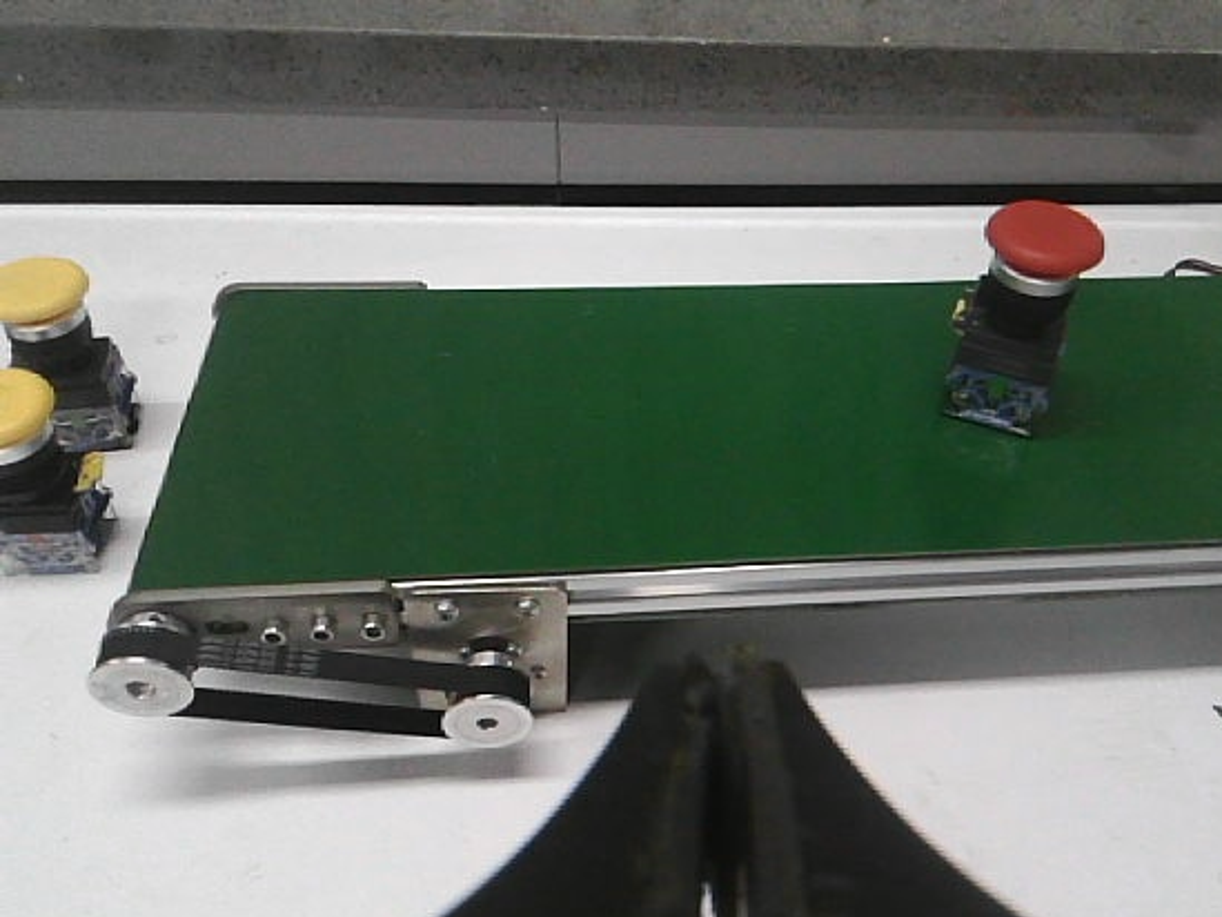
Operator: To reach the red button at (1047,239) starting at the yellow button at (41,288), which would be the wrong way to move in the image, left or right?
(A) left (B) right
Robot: (A)
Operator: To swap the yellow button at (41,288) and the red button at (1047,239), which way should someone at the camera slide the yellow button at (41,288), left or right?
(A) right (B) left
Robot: (A)
